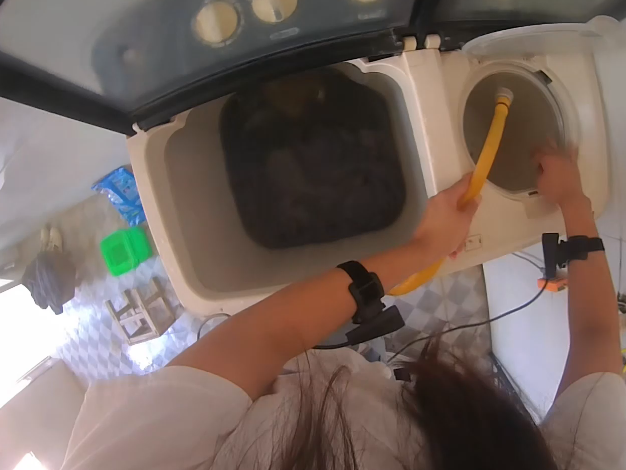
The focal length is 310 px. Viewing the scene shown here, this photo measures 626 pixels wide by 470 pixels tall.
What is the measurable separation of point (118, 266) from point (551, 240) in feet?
5.200

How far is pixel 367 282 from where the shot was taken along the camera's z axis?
33.0cm

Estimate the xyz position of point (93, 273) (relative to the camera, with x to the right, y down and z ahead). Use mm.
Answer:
(-1258, 226, 1424)

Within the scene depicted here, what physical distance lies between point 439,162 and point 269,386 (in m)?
0.359

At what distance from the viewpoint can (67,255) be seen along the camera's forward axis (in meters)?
1.370

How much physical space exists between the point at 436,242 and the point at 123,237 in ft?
4.440

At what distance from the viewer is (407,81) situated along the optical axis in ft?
1.285

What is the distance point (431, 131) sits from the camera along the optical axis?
0.397 metres

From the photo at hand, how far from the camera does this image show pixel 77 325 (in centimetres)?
152.8

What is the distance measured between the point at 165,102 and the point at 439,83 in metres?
0.405

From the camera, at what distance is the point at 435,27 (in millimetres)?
332

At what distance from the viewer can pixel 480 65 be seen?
411 millimetres

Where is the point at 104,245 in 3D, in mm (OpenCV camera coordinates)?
(-1003, 59, 1235)

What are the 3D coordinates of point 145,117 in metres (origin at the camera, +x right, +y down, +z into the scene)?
(-0.271, -0.178, 0.412)

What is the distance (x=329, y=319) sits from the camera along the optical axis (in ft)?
1.025

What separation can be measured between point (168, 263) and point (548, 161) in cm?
65.9

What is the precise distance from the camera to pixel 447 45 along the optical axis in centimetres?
35.6

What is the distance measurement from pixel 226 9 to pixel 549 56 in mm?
536
